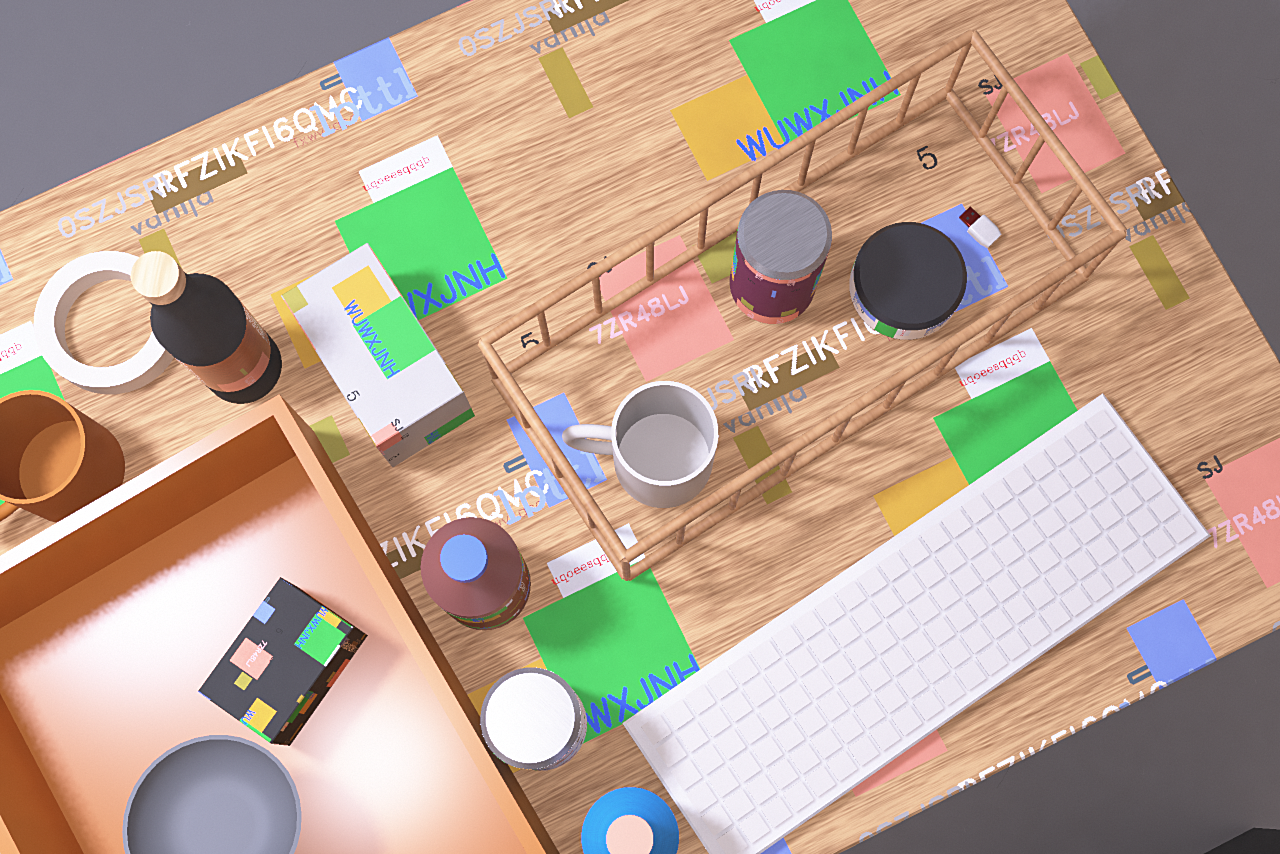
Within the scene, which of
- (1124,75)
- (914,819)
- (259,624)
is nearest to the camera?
(259,624)

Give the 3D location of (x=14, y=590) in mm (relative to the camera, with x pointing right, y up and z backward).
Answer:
(-436, -114, -1156)

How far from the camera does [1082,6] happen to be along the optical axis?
203.5 cm

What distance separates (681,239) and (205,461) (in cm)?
39.7

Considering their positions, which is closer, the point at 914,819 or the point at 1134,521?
the point at 1134,521

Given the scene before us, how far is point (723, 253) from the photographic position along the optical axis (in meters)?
1.28

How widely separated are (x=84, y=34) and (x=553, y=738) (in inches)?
52.29

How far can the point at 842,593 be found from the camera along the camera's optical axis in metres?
1.21

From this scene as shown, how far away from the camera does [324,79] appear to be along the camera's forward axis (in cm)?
130.9

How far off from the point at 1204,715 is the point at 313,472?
1162 millimetres

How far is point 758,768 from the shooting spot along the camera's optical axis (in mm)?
1179

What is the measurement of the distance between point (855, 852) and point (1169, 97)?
976 mm

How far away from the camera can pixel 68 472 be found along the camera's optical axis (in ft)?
4.07

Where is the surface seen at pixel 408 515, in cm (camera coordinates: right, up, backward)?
(-17.3, -6.6, -123.5)

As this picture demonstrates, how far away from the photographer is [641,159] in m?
1.29

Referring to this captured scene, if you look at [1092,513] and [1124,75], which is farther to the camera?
[1124,75]

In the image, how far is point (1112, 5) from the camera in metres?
2.04
